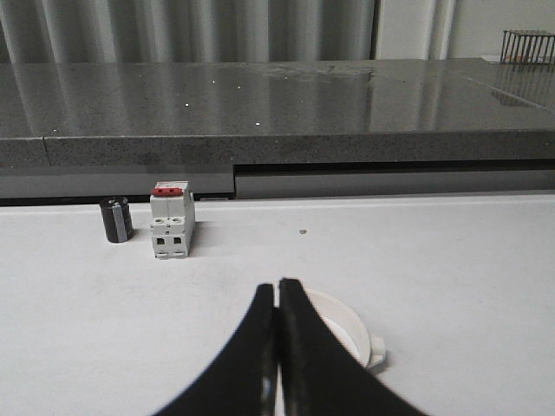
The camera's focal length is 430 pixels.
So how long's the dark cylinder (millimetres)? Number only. 51
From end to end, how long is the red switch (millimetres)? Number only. 82
